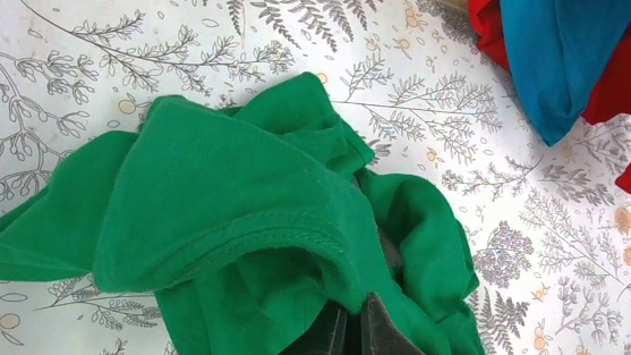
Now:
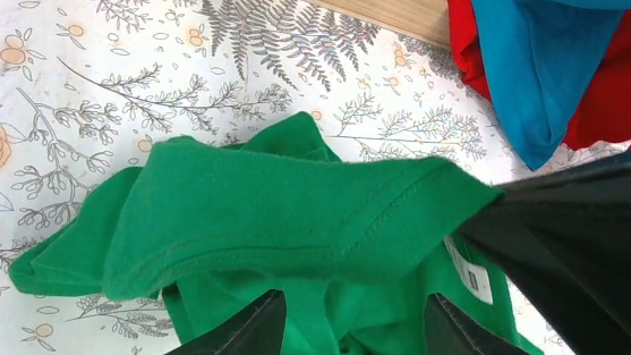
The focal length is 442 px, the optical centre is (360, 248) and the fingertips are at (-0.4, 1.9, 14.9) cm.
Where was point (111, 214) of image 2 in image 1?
[97, 188]
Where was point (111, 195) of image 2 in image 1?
[92, 164]
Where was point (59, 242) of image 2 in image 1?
[26, 217]
